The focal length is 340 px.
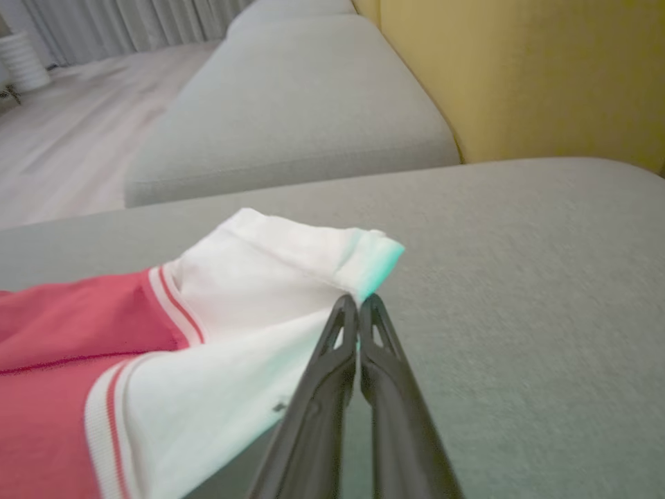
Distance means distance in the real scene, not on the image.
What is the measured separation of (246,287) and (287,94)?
1.905 ft

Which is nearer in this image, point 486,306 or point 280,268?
point 280,268

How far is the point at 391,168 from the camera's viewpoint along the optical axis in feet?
1.755

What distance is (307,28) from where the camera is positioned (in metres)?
1.134

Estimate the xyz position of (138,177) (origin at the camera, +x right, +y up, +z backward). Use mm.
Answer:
(-305, 112, -564)

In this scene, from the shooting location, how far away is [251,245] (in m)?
0.164

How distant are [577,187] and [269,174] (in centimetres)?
40.3

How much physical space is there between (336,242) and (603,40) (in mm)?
455

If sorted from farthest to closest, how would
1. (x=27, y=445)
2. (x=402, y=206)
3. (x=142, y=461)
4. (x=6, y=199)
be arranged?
(x=6, y=199) > (x=402, y=206) > (x=27, y=445) > (x=142, y=461)

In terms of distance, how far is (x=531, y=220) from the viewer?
0.294 metres

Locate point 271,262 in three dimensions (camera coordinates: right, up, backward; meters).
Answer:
(-0.027, -0.006, -0.154)

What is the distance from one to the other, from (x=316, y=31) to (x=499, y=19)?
77.5cm

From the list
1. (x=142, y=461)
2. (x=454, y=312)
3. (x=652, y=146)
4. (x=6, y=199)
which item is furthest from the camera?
(x=6, y=199)

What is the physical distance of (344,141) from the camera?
1.763 feet

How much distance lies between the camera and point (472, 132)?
542 millimetres

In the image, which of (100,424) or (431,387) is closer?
(100,424)

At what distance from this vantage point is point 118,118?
1.904 metres

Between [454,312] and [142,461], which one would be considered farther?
[454,312]

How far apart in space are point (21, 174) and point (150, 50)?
229.5 centimetres

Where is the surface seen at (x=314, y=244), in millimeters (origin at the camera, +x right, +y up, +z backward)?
(-8, 2, -145)

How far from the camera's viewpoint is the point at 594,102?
418mm

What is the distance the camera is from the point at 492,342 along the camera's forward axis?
0.680ft

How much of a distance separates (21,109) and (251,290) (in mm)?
3156
